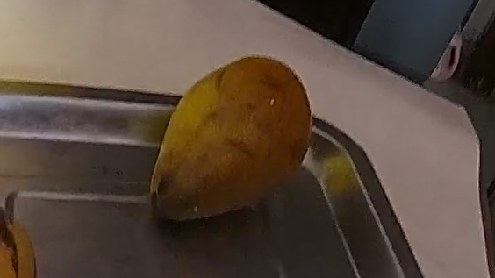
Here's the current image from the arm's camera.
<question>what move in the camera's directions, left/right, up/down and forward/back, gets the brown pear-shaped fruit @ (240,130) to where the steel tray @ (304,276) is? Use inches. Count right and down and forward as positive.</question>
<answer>(1.0, 2.1, 0.7)</answer>
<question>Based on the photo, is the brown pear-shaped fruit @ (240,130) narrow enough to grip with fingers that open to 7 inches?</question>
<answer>Yes.</answer>
